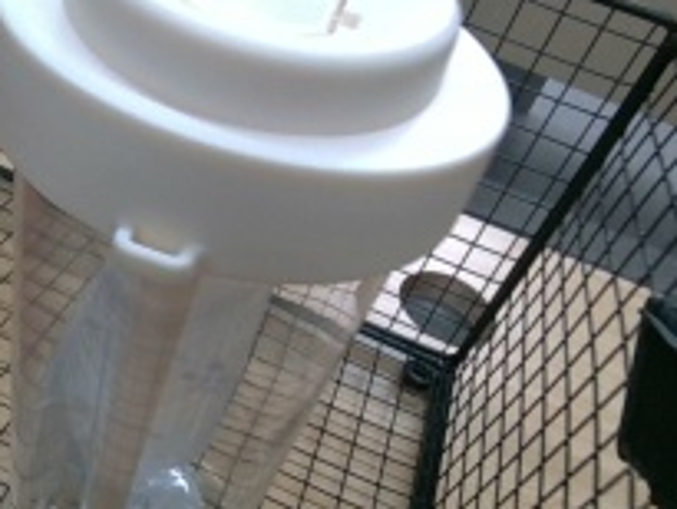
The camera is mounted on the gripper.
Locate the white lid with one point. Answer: 252,64
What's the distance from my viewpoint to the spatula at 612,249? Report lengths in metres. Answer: I don't see a spatula.
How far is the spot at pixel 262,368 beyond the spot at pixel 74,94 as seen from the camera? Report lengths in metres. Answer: About 0.036 metres.
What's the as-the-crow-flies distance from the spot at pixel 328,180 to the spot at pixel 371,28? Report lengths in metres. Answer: Approximately 0.023 metres.
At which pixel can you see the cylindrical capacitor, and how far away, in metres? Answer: I can't spot any cylindrical capacitor.
